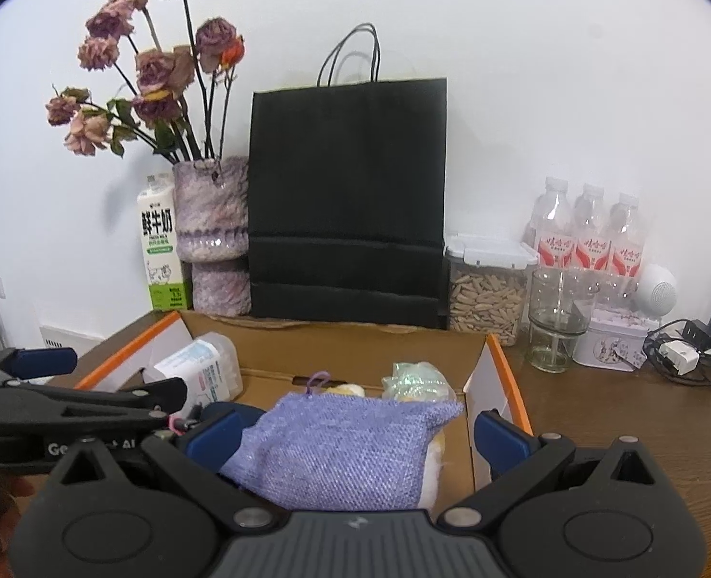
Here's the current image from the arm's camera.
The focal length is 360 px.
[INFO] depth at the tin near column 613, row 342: 36.4 cm.
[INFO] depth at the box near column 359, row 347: 33.7 cm.
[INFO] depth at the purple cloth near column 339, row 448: 18.5 cm.
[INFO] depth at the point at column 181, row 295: 55.1 cm.
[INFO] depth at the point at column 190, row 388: 26.8 cm.
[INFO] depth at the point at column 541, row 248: 42.8 cm.
